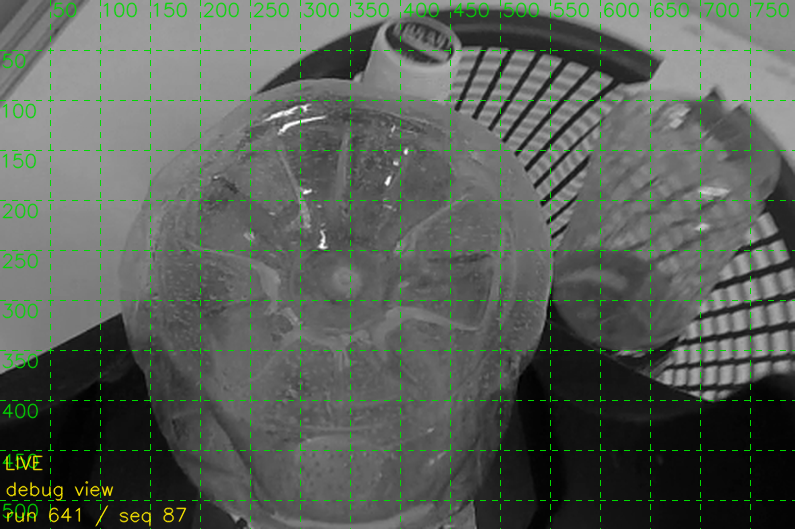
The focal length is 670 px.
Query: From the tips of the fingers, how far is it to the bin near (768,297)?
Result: Approx. 8 inches.
